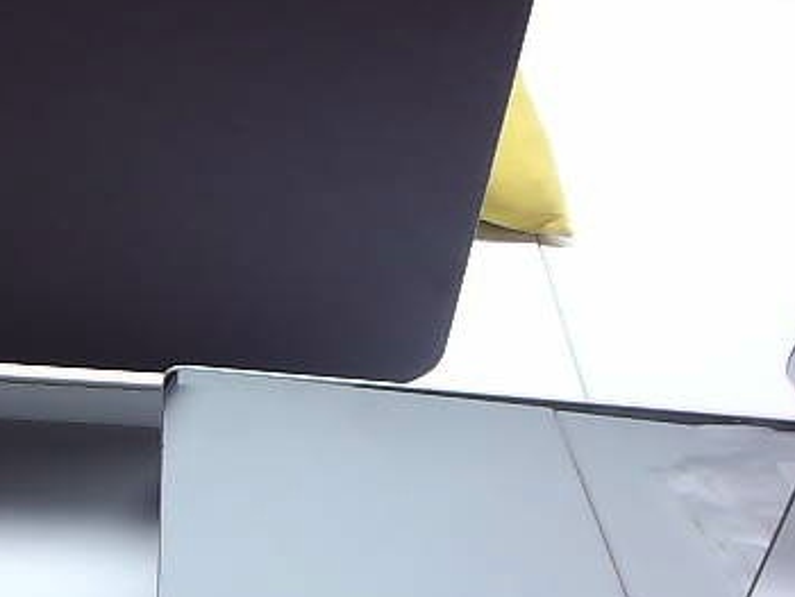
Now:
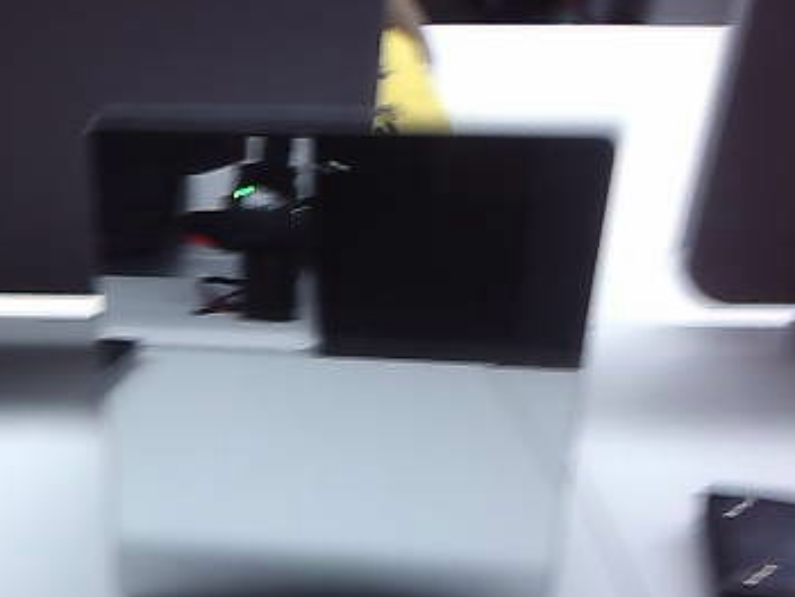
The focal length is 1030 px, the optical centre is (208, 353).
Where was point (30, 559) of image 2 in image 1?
out of view
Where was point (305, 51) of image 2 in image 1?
[401, 152]
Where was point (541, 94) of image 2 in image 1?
[635, 71]
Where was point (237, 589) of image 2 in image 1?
out of view
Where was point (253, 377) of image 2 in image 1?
out of view
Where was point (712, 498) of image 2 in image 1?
out of view
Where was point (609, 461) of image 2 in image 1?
out of view
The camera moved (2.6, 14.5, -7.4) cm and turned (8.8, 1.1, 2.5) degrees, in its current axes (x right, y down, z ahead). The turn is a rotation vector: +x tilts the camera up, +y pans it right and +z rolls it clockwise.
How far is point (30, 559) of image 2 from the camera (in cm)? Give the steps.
Match in image 1: out of view, so can't triangulate
Depth by eye: about 51.0 cm
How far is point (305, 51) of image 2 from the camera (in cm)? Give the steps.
Match in image 1: (401, 152)
Lens distortion: small
Corrected for the turn = (401, 152) rotated by (-8.8, -1.1, -2.5) degrees = (372, 305)
Shift in y = 305 - 51 = 254 px
Pixels from centre = 305 - 353 = -48 px
Depth = (focal length * move down - pixels from centre * move ahead) / shift = (1030 * 14.5 - (-48) * (-7.4)) / 254 = (14935 - 355.2) / 254 = 14579.8 / 254 = 57.4 cm
